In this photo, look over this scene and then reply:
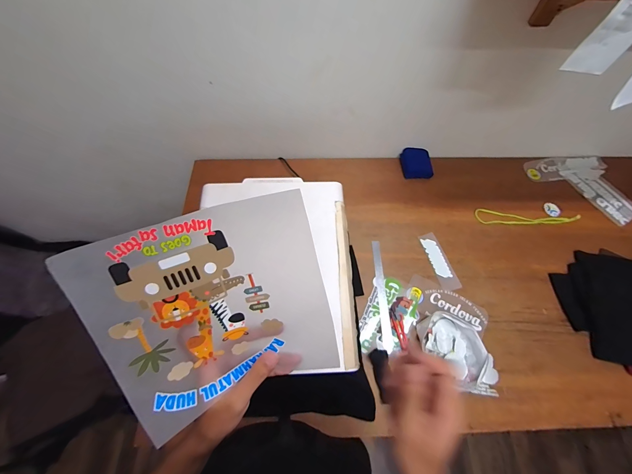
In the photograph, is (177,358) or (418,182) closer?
(177,358)

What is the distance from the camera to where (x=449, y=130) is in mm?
1049

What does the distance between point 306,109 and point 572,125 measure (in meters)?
1.023

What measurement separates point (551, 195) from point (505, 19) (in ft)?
2.078

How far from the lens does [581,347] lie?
781mm

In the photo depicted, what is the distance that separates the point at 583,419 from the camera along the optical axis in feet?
2.306

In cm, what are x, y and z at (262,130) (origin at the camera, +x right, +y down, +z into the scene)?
(-18.9, -37.6, 95.1)

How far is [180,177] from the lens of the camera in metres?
1.002

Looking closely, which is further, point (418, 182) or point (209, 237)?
point (418, 182)

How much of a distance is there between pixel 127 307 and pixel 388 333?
68.8 centimetres

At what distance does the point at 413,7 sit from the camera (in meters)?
0.747

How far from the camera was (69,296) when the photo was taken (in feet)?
0.710

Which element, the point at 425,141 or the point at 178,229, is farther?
the point at 425,141

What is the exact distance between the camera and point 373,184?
103.8cm

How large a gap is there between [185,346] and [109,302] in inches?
3.18

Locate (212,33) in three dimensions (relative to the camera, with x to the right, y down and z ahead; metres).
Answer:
(-0.257, -0.508, 0.671)

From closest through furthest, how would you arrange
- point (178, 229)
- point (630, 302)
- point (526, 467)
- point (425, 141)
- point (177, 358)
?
point (178, 229), point (177, 358), point (630, 302), point (425, 141), point (526, 467)

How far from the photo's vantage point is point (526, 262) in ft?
2.897

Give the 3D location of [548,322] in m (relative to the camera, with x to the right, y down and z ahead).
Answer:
(0.700, 0.256, 0.810)

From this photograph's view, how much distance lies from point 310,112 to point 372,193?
0.366 metres

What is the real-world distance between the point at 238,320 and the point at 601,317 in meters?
1.061

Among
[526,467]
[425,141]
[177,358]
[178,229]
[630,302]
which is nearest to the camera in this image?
[178,229]

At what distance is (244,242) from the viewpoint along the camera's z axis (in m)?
0.260
